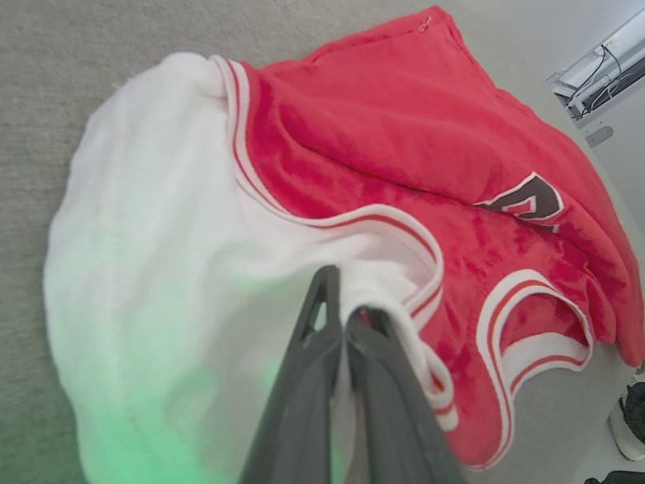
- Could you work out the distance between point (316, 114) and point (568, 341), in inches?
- 8.4 inches.
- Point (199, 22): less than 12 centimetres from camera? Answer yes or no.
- No.
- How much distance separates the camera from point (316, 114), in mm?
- 162 millimetres.
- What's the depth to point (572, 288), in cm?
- 25.7 centimetres.
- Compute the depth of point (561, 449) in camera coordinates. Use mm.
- 213 millimetres.
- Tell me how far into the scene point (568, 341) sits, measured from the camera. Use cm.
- 24.6 centimetres.
